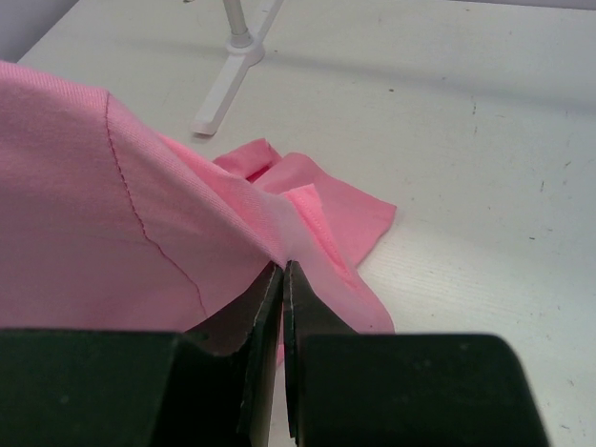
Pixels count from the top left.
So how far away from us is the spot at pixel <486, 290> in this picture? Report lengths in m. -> Roughly 0.365 metres
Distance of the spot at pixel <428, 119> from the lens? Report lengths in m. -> Roughly 0.484 metres
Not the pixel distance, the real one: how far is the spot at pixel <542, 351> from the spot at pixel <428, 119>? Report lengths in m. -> Roughly 0.298 metres
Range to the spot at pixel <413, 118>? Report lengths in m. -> Roughly 0.489 metres
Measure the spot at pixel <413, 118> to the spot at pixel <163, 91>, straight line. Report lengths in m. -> Roughly 0.390 metres
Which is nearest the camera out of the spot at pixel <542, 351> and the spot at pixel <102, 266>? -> The spot at pixel <102, 266>
